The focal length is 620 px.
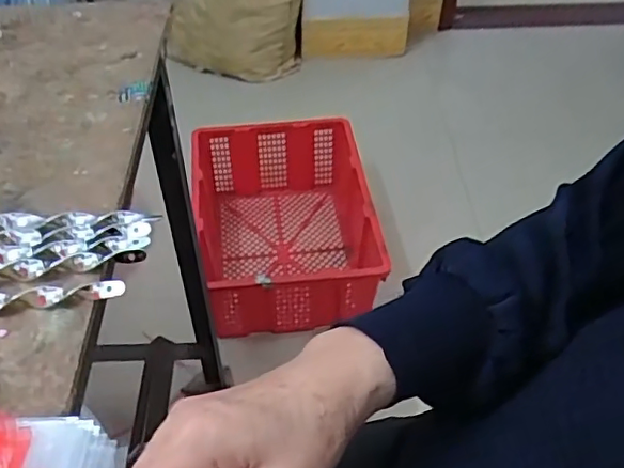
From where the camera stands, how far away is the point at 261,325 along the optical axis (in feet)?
4.03

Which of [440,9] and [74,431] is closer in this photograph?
[74,431]

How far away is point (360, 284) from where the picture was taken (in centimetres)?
116.0

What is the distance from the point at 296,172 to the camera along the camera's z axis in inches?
61.44

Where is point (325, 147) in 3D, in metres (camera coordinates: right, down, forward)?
(0.030, -0.205, 1.537)

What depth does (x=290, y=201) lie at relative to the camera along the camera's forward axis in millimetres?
1566

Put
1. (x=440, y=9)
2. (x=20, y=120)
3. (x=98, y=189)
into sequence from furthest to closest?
1. (x=440, y=9)
2. (x=20, y=120)
3. (x=98, y=189)

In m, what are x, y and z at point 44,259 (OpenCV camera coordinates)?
(-0.174, 0.016, 0.396)

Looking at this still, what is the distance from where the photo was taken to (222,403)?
0.27 metres

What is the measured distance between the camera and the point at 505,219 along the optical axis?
2379 mm

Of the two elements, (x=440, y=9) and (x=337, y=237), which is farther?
(x=440, y=9)

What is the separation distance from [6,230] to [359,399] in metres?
0.27

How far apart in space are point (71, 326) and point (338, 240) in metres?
1.10

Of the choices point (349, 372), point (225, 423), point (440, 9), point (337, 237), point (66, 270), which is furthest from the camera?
point (440, 9)

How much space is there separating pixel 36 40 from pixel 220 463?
1.715ft

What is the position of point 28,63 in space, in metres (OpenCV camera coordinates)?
(-0.268, -0.159, 0.594)

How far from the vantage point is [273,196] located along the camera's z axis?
1.58m

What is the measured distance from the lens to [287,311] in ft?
3.93

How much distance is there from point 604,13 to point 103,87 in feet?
7.71

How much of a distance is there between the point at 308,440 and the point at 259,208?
1.31 meters

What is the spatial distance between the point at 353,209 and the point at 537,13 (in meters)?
1.40

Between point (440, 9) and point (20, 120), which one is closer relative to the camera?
point (20, 120)

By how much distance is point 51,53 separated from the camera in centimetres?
60.3
